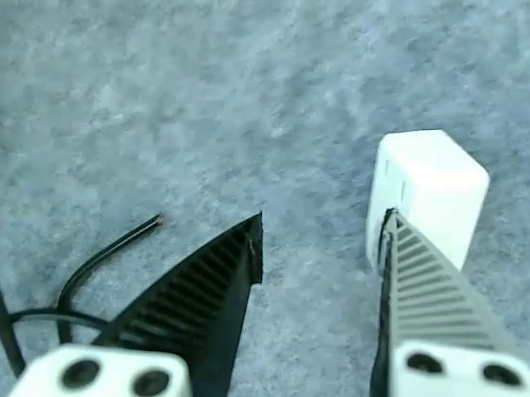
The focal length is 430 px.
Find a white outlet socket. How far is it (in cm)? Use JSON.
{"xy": [429, 188], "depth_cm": 11.7}
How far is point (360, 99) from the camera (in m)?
0.136
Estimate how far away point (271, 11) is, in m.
0.127
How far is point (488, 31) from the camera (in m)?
0.126
